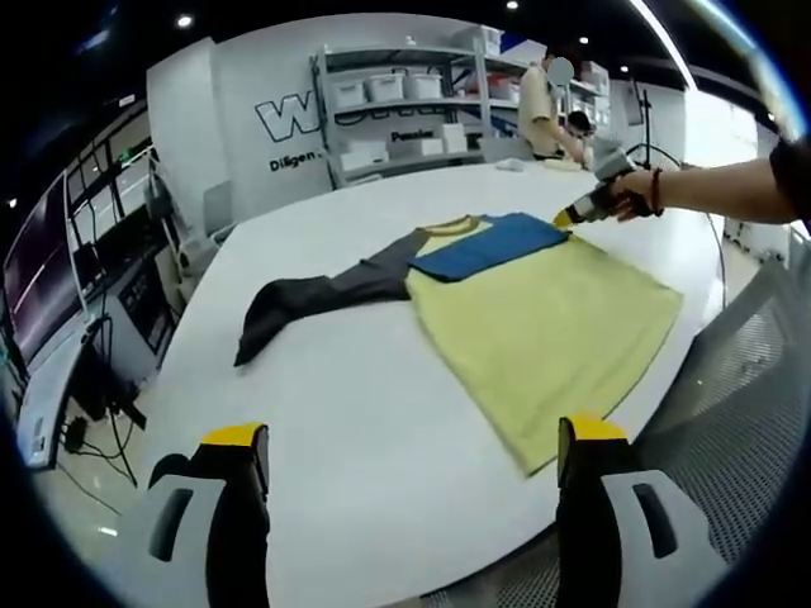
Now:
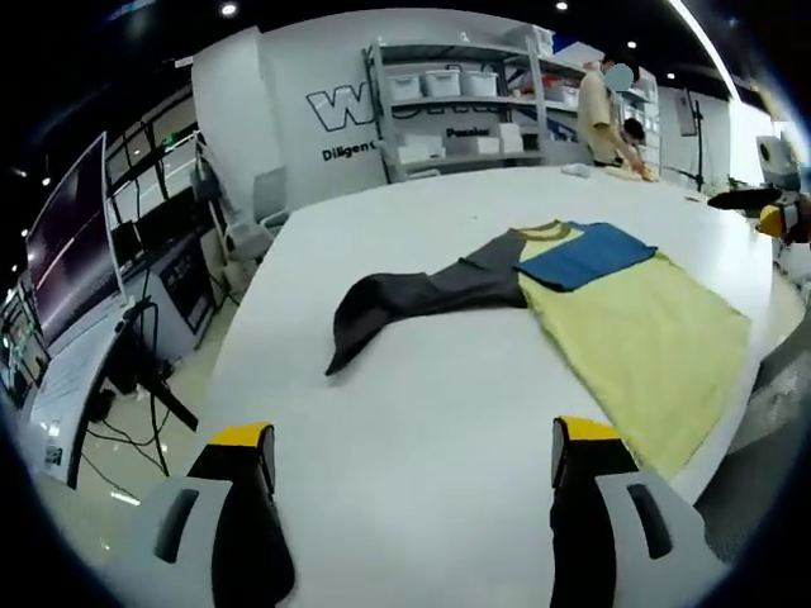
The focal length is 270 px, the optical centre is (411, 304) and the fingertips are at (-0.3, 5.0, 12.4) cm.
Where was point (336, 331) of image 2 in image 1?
[244, 330]
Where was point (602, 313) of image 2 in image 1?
[488, 299]
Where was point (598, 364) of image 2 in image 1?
[468, 347]
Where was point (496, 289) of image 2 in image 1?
[382, 285]
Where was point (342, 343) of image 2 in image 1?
[247, 340]
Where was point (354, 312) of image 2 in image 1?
[258, 314]
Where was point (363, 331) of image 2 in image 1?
[263, 330]
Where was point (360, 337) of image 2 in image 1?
[262, 334]
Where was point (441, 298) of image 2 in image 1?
[333, 297]
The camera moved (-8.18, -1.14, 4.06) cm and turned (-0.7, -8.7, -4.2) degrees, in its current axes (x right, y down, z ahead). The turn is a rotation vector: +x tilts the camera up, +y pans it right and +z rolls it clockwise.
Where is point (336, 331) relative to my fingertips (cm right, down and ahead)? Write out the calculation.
Match in image 1: (244, 330)
Lens distortion: too large to triangulate
Estimated depth ≈ 26.3 cm
Right of the camera ≈ -7.6 cm
Down from the camera ≈ 2.7 cm
From the fingertips = (right, down, depth) - fingertips = (-7.6, 2.7, 26.3) - (-0.3, 5.0, 12.4) = (-7.3, -2.3, 13.9) cm
Between the fingers? no
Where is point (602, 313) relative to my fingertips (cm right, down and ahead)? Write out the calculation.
Match in image 1: (488, 299)
Lens distortion: too large to triangulate
Estimated depth ≈ 24.8 cm
Right of the camera ≈ 21.5 cm
Down from the camera ≈ 1.1 cm
From the fingertips = (right, down, depth) - fingertips = (21.5, 1.1, 24.8) - (-0.3, 5.0, 12.4) = (21.8, -3.9, 12.4) cm
Between the fingers? no
